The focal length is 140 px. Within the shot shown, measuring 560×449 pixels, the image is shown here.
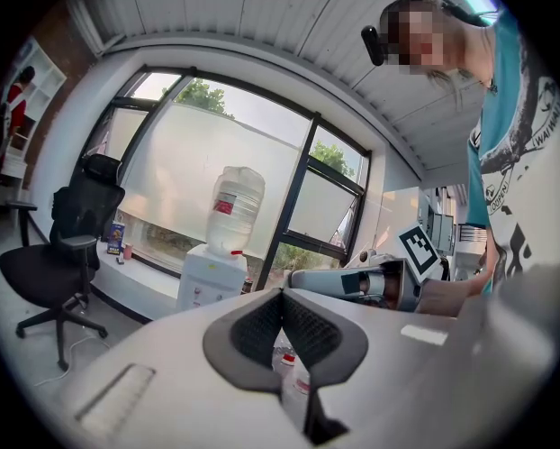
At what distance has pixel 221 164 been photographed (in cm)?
115.5

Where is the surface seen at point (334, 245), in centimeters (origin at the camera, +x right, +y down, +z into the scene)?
(60.6, 23.6, 144.1)

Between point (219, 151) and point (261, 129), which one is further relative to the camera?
point (261, 129)

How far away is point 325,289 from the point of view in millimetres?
129

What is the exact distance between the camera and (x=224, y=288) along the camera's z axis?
58.6cm

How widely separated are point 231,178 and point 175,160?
93.0cm

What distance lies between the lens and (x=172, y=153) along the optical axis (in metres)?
1.012

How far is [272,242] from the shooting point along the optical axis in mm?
1200

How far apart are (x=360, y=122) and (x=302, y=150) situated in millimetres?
867

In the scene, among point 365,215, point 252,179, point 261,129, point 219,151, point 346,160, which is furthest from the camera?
point 346,160

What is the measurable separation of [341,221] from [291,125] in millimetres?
1278

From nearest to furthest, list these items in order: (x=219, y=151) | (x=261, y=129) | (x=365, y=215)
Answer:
(x=219, y=151)
(x=261, y=129)
(x=365, y=215)

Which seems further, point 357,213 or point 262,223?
point 357,213

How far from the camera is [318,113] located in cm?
136.4

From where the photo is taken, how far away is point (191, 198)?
108.5 cm

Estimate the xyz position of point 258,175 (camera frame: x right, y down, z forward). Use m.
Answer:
(-0.113, -0.263, 0.699)

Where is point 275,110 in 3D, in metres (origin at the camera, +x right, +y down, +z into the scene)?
(-0.048, -1.318, 1.301)

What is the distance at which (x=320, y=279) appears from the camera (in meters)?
0.136

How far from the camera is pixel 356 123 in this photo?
1.324 m

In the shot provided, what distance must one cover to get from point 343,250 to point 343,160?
1178 mm

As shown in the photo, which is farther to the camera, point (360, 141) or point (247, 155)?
point (360, 141)

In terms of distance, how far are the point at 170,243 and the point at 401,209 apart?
2222 mm

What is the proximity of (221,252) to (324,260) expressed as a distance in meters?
1.380
